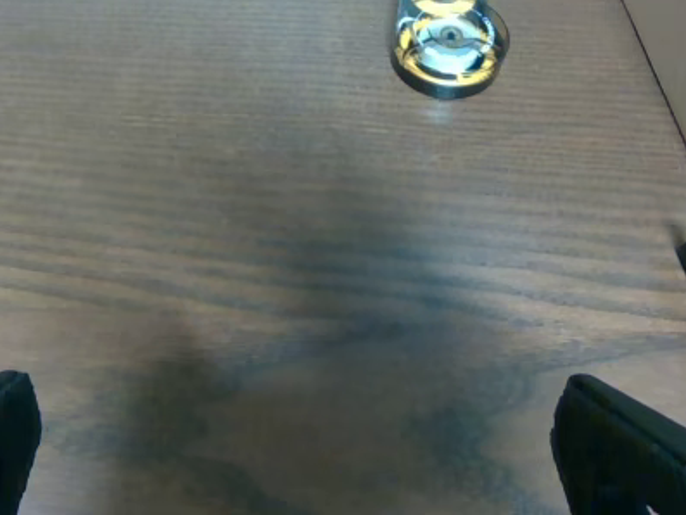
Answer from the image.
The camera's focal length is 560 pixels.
How much should the end effector move right or left, up or down, and forward or back to get to the tape roller at 450,42? Round it.
right: 6 cm / up: 3 cm / forward: 16 cm
